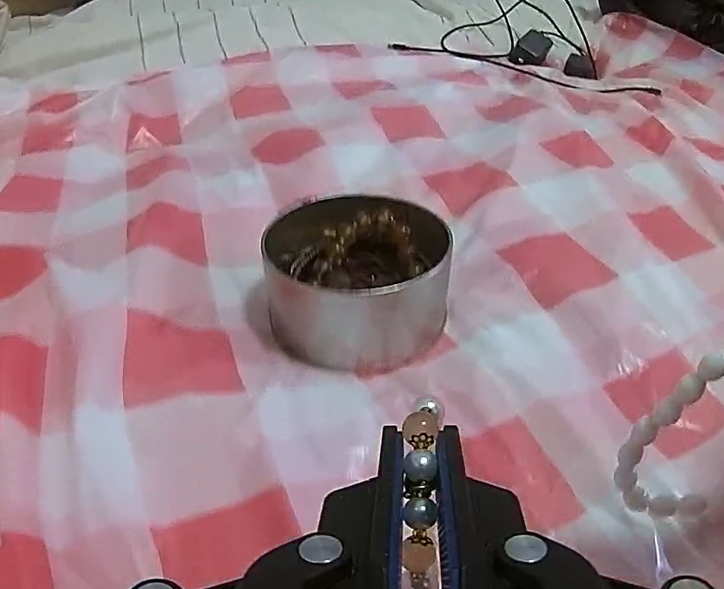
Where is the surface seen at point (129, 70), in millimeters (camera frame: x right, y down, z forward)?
(-312, -294, 623)

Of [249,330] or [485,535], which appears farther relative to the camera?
[249,330]

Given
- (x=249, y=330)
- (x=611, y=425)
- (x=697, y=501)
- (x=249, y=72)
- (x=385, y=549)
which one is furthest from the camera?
(x=249, y=72)

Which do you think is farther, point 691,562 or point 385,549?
point 691,562

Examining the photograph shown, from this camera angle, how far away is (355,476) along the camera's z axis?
20.8 cm

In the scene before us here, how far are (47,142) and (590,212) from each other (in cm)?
47.5

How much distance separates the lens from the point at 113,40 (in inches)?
25.73

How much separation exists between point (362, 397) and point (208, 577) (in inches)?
4.31

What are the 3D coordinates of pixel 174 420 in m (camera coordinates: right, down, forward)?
(-0.080, 0.053, 0.214)

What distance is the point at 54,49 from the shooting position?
0.639m

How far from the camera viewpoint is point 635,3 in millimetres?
720

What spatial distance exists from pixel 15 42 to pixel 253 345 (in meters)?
0.778

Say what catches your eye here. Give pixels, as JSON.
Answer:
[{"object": "white bead bracelet", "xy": [668, 439]}, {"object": "round metal tin", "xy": [356, 292]}]

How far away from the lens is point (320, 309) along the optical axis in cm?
24.9

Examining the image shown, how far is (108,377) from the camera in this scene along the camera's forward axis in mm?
221

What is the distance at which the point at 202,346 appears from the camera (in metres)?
0.258

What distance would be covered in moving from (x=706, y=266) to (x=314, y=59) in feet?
1.495

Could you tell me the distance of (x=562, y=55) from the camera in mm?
731
